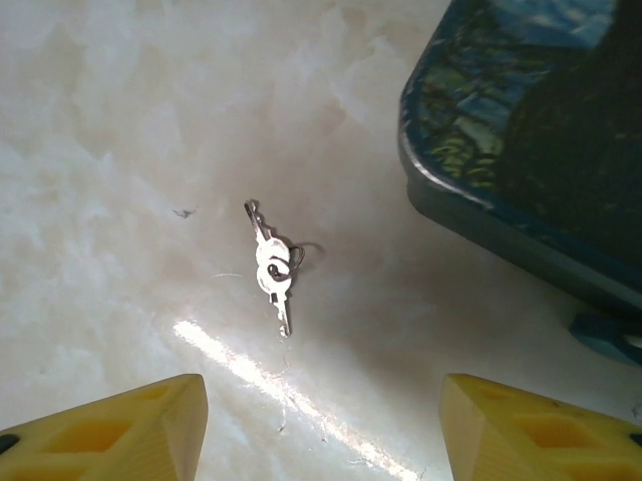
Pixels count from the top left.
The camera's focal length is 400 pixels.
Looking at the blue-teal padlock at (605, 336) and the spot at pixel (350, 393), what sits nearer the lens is the blue-teal padlock at (605, 336).
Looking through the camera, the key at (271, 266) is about 153 mm away.
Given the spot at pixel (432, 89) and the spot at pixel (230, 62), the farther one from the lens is the spot at pixel (230, 62).
